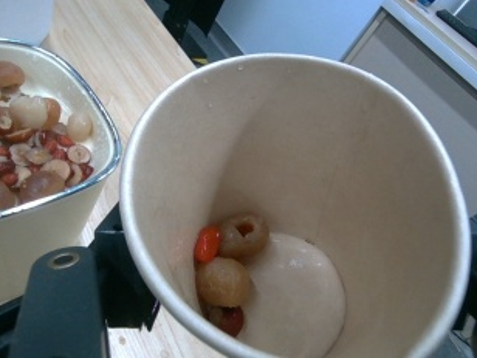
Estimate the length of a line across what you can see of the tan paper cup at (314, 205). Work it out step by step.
Physical span ≈ 7.0 cm
Endpoints: (121, 205), (463, 205)
Span in pixels = 463 − 121 = 342 px
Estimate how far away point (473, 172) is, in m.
1.188
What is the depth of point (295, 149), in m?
0.126
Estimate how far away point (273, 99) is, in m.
0.108
